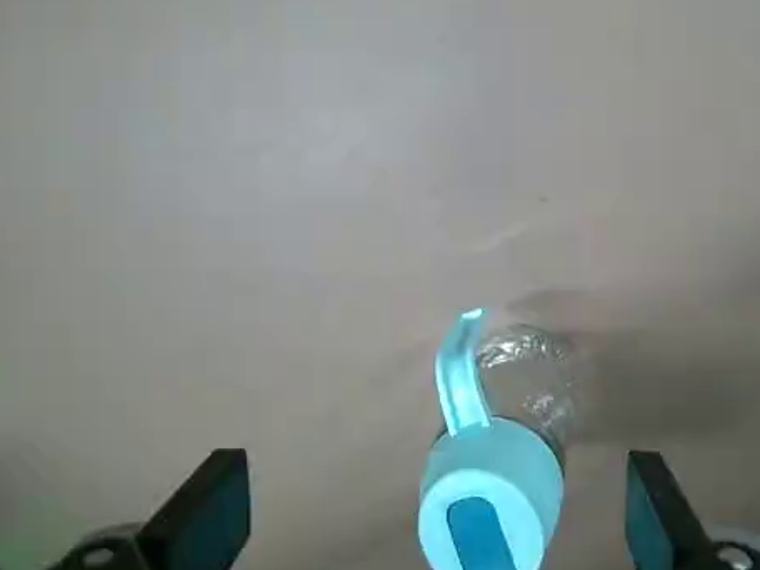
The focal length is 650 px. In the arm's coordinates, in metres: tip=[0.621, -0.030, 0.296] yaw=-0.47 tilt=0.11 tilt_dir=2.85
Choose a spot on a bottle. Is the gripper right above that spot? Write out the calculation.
Bottle: at (490, 509)
Going straight down, the gripper lands at: (517, 261)
Error right in the picture ≈ 0.001 m
Error up in the picture ≈ -0.072 m
Picture right, in the arm's axes = (cos(yaw), sin(yaw)) = (cos(-0.47), sin(-0.47)) = (0.892, -0.453)
Picture up, in the arm's axes = (-sin(yaw), cos(yaw)) = (0.453, 0.892)
Move = error right × picture right + error up × picture up = 0.001 × (0.892, -0.453) + (-0.072) × (0.453, 0.892) = (-0.032, -0.065) m
New position = tip + move = (0.621, -0.030) + (-0.032, -0.065) = (0.589, -0.095) m
Length of the move = √((-0.032)² + (-0.065)²) = 0.072 m
Lined up (within 0.02 m)? 0.072 ≥ 0.02, so no
